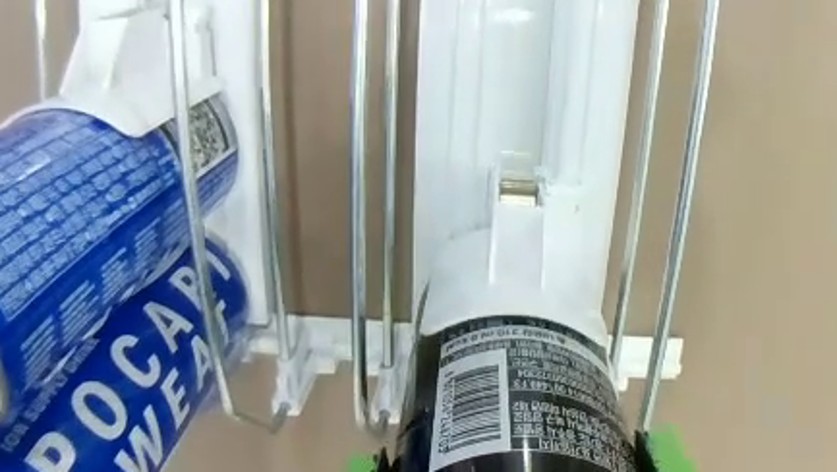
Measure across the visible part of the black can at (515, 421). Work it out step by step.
Real span ≈ 4.3 cm
Opposite edges: (408, 421), (621, 421)
Span in pixels = 621 - 408 = 213 px
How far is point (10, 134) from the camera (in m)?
0.12
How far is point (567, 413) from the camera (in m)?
0.13
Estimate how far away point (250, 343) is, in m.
0.25
